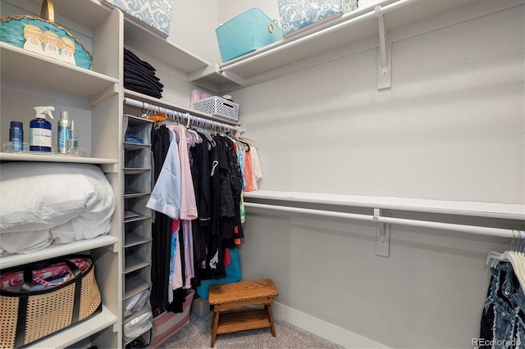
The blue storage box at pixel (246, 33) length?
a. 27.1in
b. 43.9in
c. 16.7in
c. 16.7in
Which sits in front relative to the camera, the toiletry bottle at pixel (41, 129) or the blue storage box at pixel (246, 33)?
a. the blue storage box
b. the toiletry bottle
b. the toiletry bottle
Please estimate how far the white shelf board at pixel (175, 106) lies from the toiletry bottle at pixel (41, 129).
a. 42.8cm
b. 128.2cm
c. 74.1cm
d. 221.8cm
c. 74.1cm
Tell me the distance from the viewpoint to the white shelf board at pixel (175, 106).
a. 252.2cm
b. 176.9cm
b. 176.9cm
